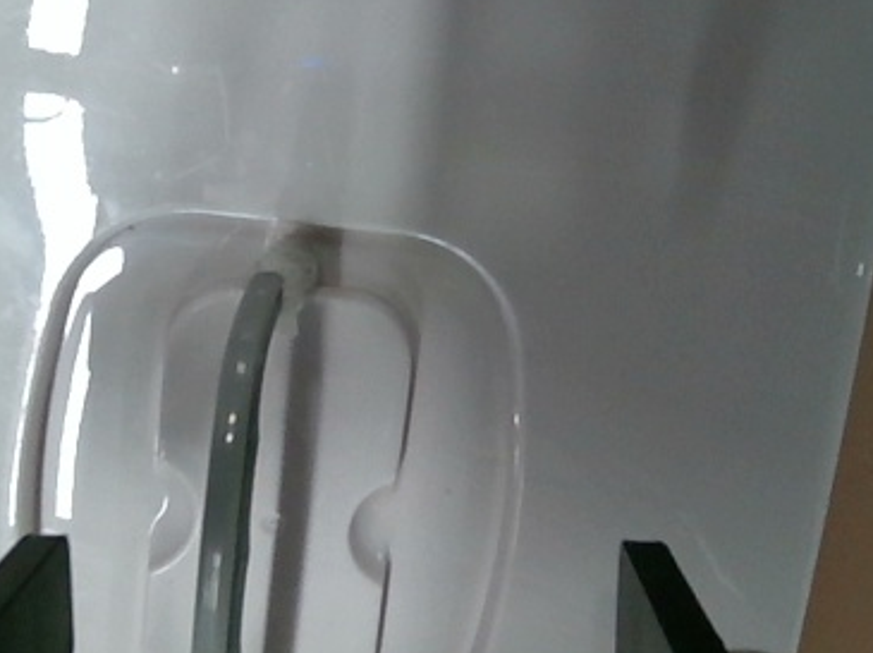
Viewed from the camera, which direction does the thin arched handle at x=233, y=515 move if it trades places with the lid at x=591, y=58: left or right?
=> right
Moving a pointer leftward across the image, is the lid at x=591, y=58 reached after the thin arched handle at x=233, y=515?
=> no
